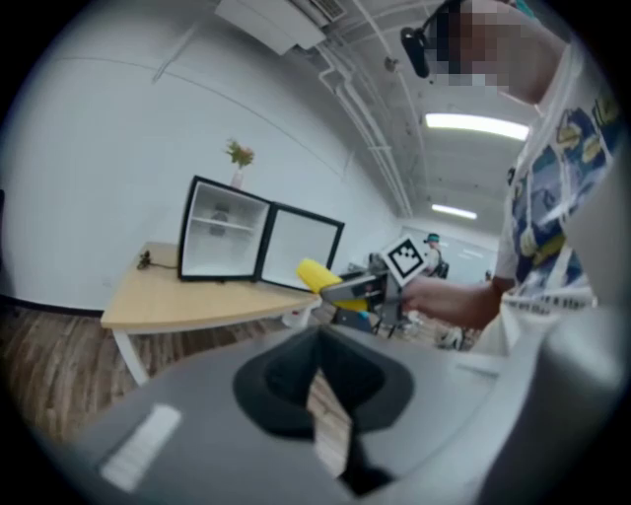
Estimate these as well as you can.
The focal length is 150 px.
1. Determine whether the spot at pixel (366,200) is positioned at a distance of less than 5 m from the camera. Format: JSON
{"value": true}
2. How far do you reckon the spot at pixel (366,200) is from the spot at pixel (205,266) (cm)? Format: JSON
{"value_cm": 323.5}
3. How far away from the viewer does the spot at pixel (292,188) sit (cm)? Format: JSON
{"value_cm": 174.2}
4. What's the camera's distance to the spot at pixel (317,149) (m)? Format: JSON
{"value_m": 1.842}
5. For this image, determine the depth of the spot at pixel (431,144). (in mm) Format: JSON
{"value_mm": 2264}
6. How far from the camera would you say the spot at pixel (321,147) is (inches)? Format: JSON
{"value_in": 74.4}
